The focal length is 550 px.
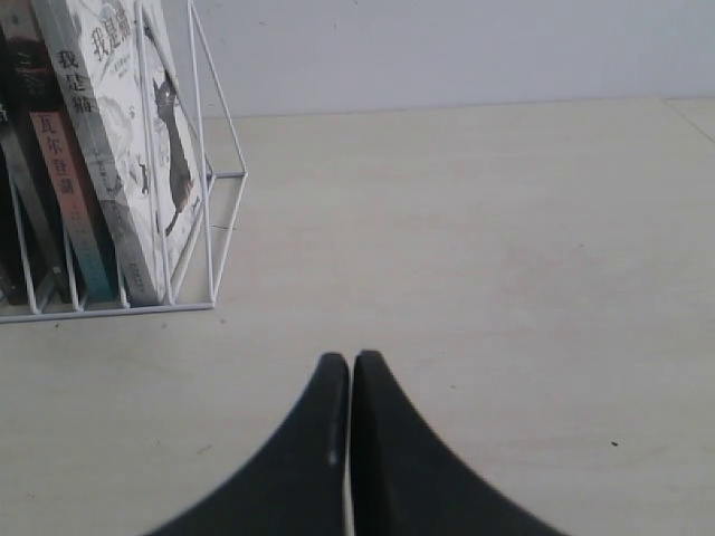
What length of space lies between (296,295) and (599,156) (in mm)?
348

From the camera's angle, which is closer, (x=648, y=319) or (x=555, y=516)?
(x=555, y=516)

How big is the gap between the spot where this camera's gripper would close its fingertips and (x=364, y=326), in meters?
0.260

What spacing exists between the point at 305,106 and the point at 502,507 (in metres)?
0.644

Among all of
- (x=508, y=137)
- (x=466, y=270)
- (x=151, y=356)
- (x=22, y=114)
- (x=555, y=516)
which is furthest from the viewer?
(x=508, y=137)

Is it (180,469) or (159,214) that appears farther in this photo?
(159,214)

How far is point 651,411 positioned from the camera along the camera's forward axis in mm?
314

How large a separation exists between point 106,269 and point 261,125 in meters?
0.317

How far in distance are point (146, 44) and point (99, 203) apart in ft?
0.381

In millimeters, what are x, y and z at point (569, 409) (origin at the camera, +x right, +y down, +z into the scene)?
(122, 94, 318)

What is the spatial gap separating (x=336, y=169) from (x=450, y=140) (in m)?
0.136

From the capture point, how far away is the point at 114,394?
1.119 feet

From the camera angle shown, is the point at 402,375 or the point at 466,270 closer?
the point at 402,375

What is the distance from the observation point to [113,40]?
13.06 inches

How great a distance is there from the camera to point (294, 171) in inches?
22.10

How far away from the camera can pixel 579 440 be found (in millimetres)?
301

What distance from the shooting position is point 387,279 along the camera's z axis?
0.417 metres

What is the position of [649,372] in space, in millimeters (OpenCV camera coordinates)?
(178, 77, 337)

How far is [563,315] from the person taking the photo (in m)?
0.379

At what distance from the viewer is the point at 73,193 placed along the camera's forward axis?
356mm

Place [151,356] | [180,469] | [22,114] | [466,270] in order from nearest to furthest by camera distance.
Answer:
[180,469]
[22,114]
[151,356]
[466,270]

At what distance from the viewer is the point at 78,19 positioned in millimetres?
293

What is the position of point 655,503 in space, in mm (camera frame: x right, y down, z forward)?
(146, 126, 271)

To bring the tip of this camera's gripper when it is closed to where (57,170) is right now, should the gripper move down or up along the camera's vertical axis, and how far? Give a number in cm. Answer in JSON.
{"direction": "up", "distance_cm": 7.8}

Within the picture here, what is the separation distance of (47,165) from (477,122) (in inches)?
17.83

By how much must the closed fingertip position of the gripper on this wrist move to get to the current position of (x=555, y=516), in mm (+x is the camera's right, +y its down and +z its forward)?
(97, 99, 148)

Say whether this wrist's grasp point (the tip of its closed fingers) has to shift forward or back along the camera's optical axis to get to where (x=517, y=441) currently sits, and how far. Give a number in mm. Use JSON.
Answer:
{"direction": "forward", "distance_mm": 182}
